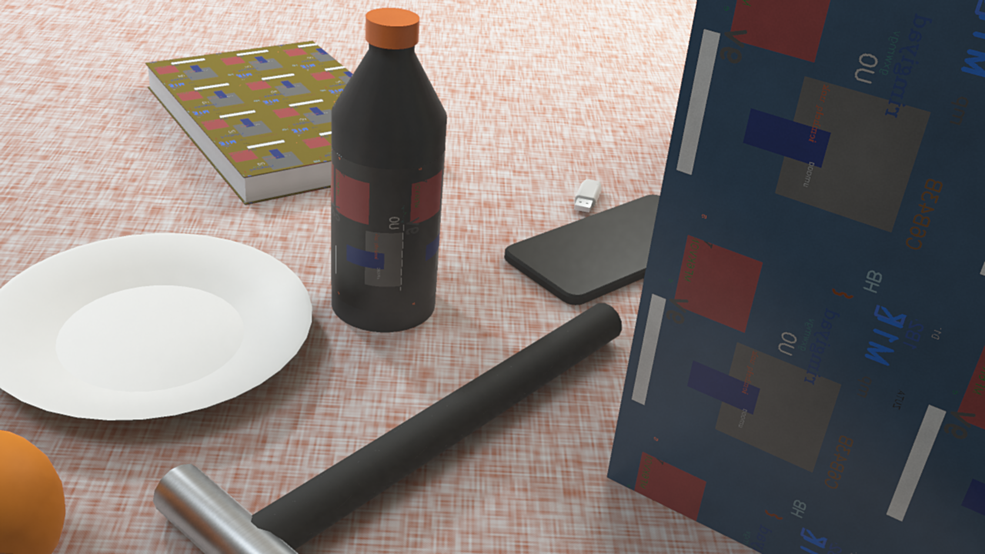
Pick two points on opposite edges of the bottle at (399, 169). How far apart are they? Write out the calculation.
True span ≈ 6.5 cm
Edge pixels: (331, 168), (443, 171)
Span in pixels = √((443 - 331)² + (171 - 168)²) = 112 px
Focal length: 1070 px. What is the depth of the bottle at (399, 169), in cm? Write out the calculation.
Distance from the camera = focal length · true span / span in pixels = 1070 · 6.5 / 112 = 62.1 cm
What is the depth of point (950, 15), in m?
0.382
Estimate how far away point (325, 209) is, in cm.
79.0
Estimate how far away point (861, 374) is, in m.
0.462
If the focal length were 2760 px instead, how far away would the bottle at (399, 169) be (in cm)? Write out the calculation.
Distance from the camera = focal length · true span / span in pixels = 2760 · 6.5 / 112 = 160.2 cm
